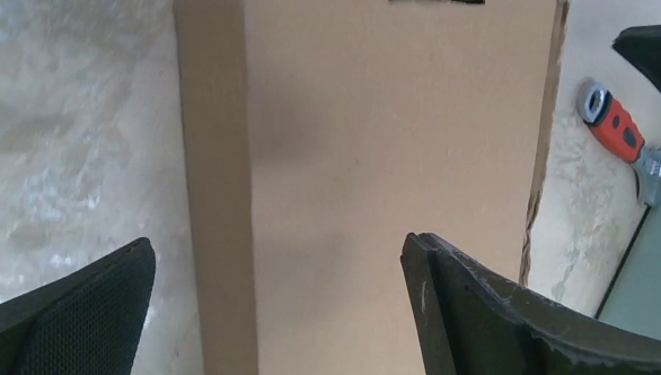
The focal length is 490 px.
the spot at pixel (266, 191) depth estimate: 16.9 centimeters
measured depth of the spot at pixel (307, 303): 19.6 centimeters
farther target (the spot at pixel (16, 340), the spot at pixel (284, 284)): the spot at pixel (284, 284)
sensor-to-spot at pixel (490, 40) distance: 22.1 centimeters
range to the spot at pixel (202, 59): 17.8 centimeters
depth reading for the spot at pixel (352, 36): 17.2 centimeters
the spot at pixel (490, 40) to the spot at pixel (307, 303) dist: 14.3 centimeters
